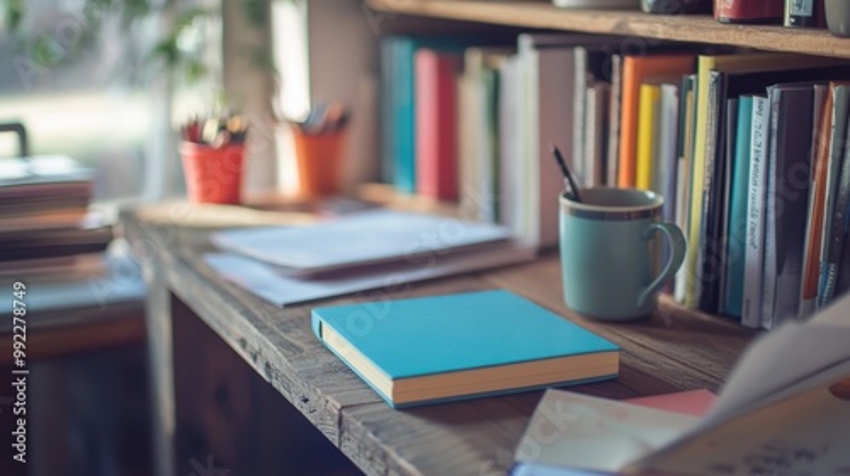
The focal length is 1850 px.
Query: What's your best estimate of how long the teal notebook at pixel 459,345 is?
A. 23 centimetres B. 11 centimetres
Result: A
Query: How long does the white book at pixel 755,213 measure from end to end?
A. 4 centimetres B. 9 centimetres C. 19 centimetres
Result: C
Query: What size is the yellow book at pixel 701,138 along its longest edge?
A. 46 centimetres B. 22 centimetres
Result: B
